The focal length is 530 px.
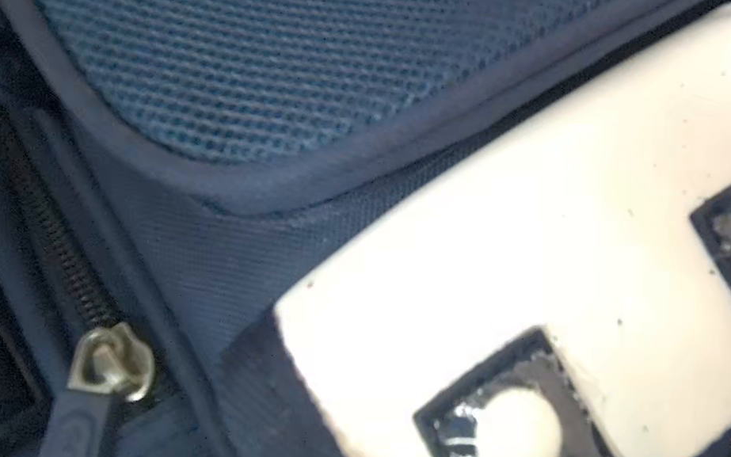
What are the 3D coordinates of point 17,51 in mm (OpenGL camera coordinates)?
(-58, 29, -108)

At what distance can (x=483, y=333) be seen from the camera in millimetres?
79

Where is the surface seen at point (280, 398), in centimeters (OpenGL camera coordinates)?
(-1.1, -2.3, -8.2)

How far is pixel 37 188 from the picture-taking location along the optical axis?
11.5 centimetres

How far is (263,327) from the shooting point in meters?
0.085

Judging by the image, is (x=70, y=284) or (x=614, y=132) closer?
(x=614, y=132)

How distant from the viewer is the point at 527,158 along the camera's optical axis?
8.2 centimetres

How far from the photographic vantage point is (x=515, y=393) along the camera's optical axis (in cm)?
7.6

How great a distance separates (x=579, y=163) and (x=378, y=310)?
39mm

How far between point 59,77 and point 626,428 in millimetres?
100

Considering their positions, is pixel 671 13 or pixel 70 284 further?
pixel 70 284

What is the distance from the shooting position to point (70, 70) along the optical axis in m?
0.093

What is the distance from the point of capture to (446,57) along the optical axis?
0.285 feet

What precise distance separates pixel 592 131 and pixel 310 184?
4.6 centimetres

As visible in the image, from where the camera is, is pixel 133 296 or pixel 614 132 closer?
pixel 614 132

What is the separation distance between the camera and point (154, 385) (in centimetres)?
10.8

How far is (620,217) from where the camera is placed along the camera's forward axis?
0.080 metres

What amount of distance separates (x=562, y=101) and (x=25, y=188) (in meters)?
0.101

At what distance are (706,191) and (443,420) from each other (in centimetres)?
5.6

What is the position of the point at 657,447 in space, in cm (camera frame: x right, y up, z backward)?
(4.5, -3.2, -7.4)

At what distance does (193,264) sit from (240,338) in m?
0.018
